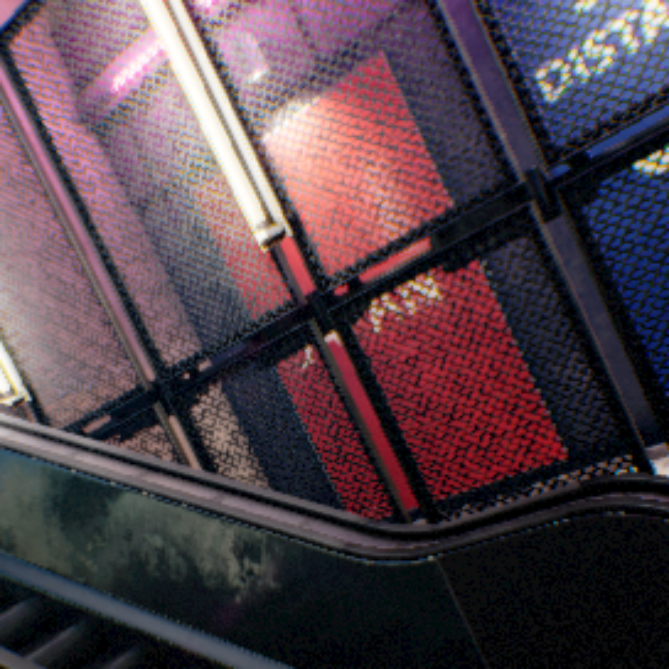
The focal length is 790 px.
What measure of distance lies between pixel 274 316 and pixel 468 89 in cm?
152

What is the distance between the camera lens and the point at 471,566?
3.56 meters

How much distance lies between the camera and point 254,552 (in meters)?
4.05

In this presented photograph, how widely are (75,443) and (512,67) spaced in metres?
3.23

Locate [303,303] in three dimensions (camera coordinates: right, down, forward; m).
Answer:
(-0.19, -0.13, 4.48)

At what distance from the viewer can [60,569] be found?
4723mm

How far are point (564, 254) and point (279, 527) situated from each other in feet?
16.0

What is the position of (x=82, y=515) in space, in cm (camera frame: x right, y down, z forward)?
(-154, 112, 454)

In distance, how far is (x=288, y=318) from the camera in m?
4.66

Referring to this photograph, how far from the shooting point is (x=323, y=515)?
13.8ft

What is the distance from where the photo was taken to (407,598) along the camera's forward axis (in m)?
3.72

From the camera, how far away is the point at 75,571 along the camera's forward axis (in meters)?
4.67

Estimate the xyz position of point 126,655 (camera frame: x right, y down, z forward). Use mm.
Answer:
(-1223, 1899, 4285)

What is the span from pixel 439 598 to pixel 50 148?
3620 millimetres

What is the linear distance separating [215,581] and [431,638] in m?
1.25

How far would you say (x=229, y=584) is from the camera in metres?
4.16

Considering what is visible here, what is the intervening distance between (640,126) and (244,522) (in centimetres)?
517

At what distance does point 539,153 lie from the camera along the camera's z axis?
3.86m
